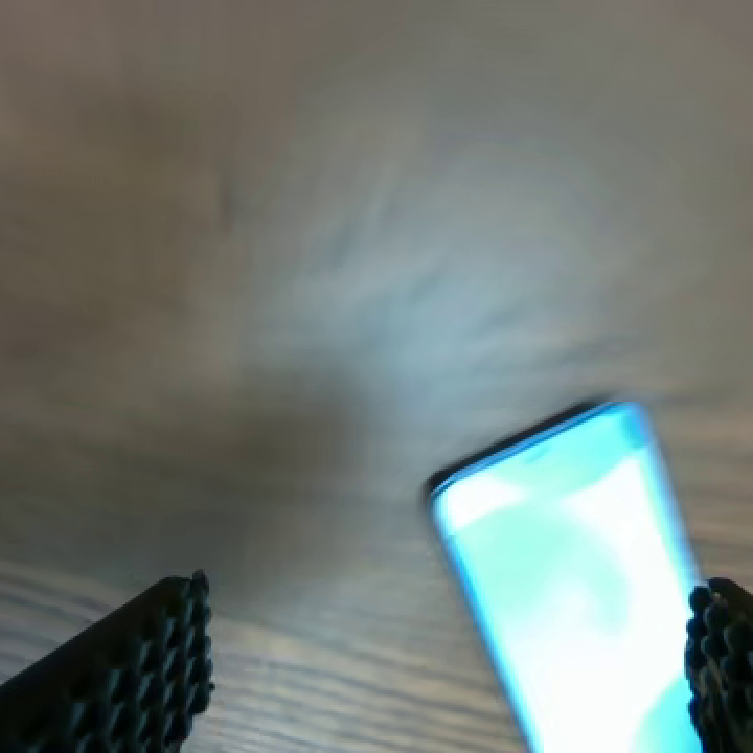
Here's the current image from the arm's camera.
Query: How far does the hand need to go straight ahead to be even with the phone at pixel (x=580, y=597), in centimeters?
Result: 10.0
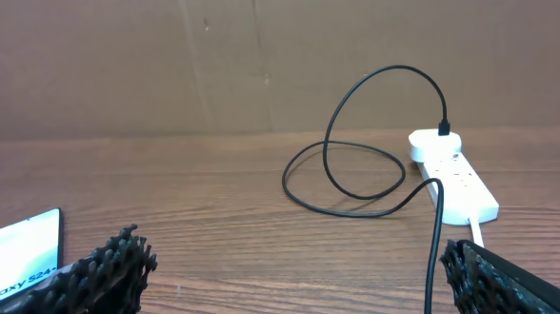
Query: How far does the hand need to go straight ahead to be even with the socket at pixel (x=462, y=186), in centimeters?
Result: 25.9
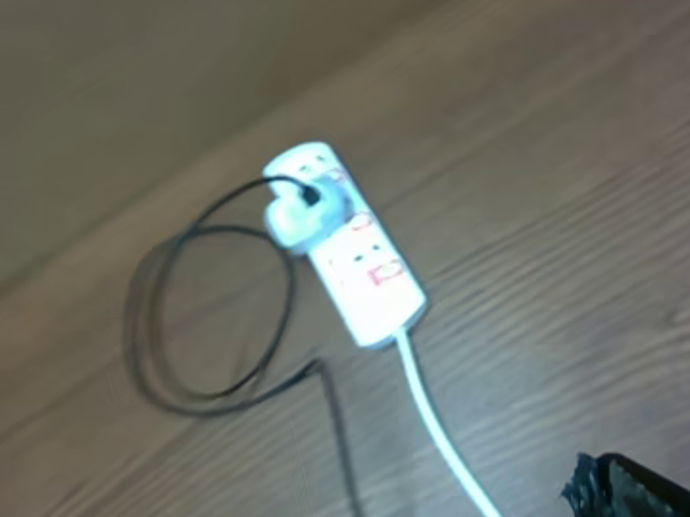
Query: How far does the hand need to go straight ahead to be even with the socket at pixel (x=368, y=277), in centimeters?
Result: 40.8
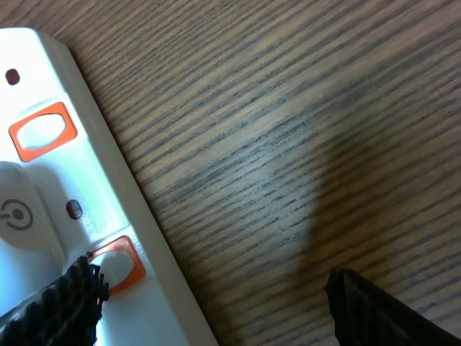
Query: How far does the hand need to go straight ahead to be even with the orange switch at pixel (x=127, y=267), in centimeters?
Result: 1.1
